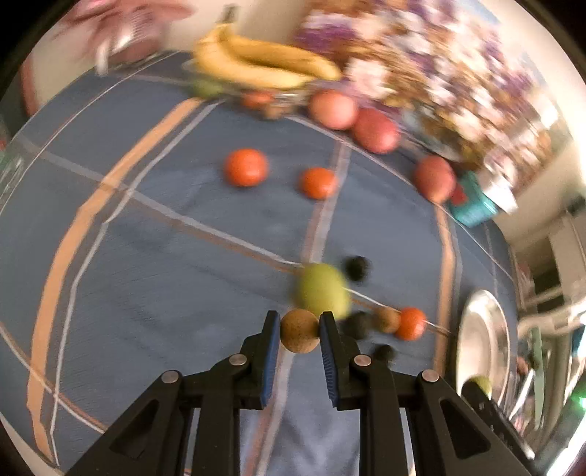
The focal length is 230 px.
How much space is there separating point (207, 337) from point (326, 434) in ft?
0.442

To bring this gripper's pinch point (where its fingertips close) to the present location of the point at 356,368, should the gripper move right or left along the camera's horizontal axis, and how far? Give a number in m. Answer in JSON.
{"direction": "right", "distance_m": 0.021}

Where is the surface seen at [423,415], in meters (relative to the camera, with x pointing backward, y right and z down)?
(-0.047, 0.039, 0.048)

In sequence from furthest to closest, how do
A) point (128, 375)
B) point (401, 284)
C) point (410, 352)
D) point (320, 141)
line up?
point (320, 141), point (401, 284), point (410, 352), point (128, 375)

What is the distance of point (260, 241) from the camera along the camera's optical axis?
20.0 cm

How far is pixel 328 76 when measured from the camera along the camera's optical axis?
231mm

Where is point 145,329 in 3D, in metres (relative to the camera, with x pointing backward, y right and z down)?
(-0.138, -0.116, 0.056)

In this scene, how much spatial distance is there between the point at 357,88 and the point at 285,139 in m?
0.179

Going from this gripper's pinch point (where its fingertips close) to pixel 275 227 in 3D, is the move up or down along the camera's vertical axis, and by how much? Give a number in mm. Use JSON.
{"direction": "up", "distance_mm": 62}

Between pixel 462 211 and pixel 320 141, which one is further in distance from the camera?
pixel 462 211

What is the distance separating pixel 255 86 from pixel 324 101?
0.345 feet

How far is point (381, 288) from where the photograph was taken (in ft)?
0.750

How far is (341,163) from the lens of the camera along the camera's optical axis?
0.276 m

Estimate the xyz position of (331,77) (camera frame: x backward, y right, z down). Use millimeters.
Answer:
(-233, 48, -245)

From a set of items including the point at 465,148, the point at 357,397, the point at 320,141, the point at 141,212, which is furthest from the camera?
the point at 465,148

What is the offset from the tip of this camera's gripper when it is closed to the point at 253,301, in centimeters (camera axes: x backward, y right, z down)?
(-4.8, -3.4, 0.1)

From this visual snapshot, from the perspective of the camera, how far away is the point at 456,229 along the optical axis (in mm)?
338

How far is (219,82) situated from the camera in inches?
8.57

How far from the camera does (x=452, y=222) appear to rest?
341 mm

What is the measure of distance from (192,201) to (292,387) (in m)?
0.186

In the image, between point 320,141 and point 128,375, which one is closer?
point 128,375

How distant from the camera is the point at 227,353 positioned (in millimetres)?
155

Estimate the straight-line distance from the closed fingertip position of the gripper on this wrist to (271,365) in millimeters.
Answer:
53

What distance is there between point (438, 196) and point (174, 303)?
1.278 ft

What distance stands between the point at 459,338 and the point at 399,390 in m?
0.229

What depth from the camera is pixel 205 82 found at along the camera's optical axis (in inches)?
8.63

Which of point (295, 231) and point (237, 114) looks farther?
point (237, 114)
